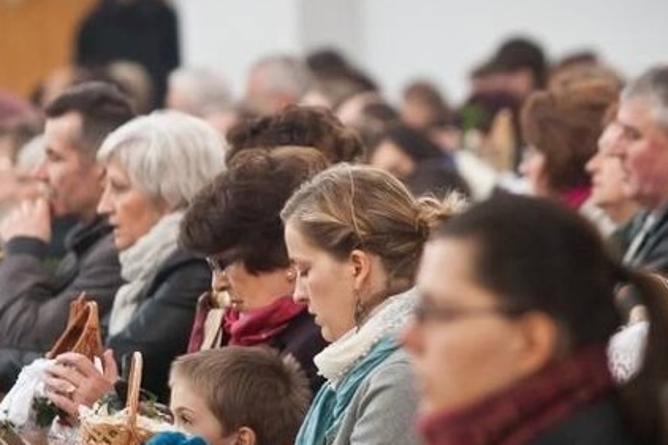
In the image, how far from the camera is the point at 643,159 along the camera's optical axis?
33.9 feet

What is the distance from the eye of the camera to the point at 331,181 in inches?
277

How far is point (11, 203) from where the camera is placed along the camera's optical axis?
1325 cm

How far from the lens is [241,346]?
7852 mm

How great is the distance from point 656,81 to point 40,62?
17150 mm

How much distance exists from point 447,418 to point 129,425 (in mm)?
2463

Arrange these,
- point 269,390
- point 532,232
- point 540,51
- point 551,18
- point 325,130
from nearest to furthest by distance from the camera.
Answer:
point 532,232 → point 269,390 → point 325,130 → point 540,51 → point 551,18

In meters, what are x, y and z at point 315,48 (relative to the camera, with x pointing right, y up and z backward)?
(-0.11, 1.05, -23.21)

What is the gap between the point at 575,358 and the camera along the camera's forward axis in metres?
4.67

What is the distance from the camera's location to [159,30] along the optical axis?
78.9ft

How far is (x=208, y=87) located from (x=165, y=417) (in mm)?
9402

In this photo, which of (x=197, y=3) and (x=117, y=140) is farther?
(x=197, y=3)

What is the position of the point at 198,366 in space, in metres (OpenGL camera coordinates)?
(-0.26, -0.28, -7.44)

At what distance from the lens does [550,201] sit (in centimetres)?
483

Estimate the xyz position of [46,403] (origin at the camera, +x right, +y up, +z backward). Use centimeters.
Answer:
(-61, -38, -819)

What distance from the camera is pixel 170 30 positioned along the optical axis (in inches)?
949

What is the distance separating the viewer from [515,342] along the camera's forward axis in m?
4.65

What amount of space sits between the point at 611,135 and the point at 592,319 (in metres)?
5.70

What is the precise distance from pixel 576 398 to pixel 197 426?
282 cm

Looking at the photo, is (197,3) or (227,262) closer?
(227,262)

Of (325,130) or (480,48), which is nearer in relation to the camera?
(325,130)

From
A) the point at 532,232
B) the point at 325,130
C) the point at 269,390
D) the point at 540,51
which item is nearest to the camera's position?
the point at 532,232

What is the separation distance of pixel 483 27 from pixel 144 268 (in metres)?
14.1
